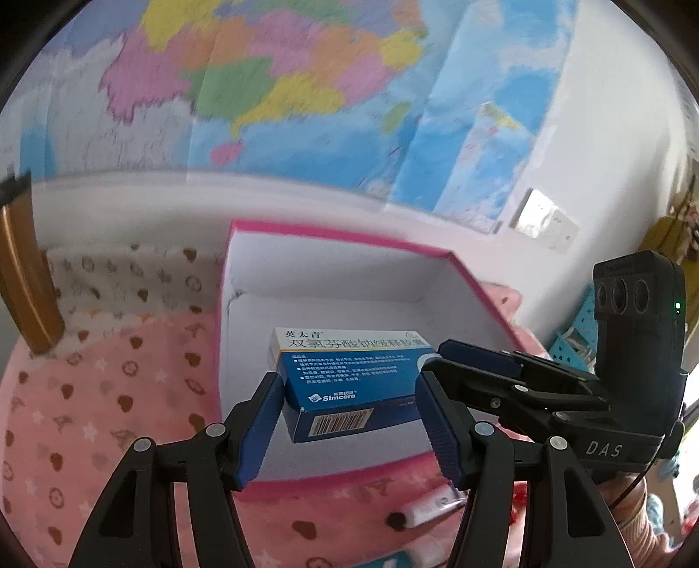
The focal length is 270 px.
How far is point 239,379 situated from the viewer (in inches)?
9.25

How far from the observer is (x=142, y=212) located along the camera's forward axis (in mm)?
231

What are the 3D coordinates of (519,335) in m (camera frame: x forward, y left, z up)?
(0.479, -0.351, -0.057)

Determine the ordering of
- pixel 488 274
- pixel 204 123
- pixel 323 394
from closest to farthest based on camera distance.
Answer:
pixel 323 394 → pixel 204 123 → pixel 488 274

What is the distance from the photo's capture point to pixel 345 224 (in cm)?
32.6

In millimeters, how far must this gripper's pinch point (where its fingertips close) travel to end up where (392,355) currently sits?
29

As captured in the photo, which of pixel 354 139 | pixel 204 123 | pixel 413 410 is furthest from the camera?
pixel 354 139

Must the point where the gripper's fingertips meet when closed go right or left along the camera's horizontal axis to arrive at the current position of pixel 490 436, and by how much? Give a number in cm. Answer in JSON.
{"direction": "right", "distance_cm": 4.4}

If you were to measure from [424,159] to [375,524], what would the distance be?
388mm

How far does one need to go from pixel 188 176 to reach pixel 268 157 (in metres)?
0.091

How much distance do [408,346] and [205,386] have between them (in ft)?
0.625

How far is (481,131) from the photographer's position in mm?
267

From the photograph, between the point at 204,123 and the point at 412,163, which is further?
the point at 412,163

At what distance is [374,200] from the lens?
31.1cm

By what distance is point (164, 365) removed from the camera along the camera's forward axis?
218mm

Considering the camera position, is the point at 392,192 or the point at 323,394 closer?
the point at 323,394

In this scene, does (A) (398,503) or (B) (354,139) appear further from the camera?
(B) (354,139)

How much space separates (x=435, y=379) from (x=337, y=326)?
22.7 cm

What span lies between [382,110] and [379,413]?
288mm

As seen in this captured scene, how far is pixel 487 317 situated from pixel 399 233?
0.161 m

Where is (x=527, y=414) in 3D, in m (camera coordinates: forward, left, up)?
(0.091, -0.076, -0.046)

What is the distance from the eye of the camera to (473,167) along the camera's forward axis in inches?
12.00

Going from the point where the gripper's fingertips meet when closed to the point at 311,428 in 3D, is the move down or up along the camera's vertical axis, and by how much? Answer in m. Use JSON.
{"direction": "down", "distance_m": 0.019}

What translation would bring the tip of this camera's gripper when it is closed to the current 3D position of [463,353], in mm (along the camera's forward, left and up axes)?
(34, -74, 5)

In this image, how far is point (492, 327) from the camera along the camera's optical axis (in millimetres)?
291

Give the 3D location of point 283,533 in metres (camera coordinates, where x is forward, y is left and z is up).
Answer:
(0.150, 0.052, -0.175)

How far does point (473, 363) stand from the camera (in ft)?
0.527
